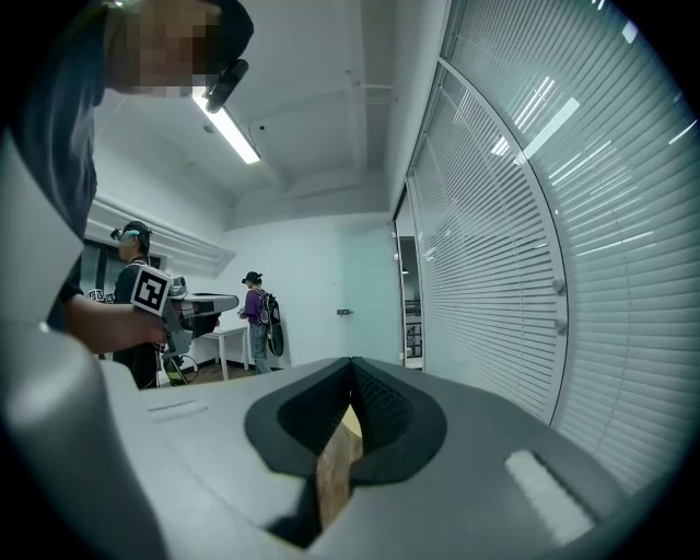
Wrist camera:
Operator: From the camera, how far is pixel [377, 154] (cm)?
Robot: 226 centimetres
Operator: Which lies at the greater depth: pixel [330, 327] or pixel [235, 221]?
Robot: Pixel [235, 221]
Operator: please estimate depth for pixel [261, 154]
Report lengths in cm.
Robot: 184 centimetres
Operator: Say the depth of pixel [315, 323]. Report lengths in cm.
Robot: 226 centimetres
